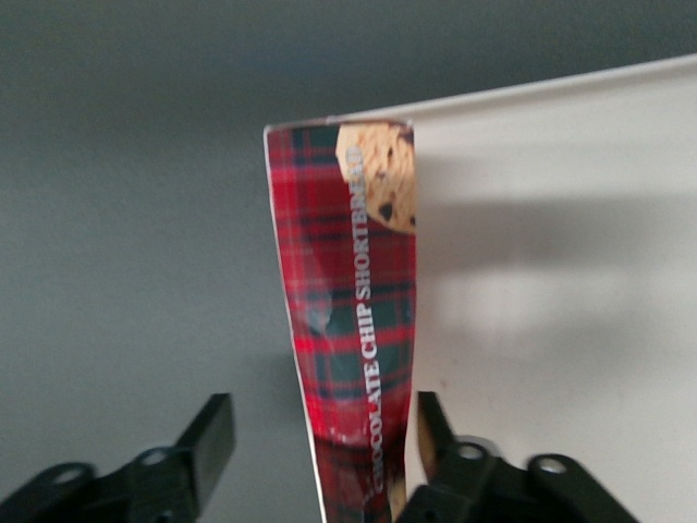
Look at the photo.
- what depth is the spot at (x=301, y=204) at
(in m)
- 0.108 m
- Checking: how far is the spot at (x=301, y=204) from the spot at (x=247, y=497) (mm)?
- 207 mm
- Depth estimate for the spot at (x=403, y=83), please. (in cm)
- 19.5 cm
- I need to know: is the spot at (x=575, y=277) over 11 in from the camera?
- No
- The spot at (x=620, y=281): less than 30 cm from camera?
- Yes
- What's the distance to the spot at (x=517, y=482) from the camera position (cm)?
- 10.4 cm
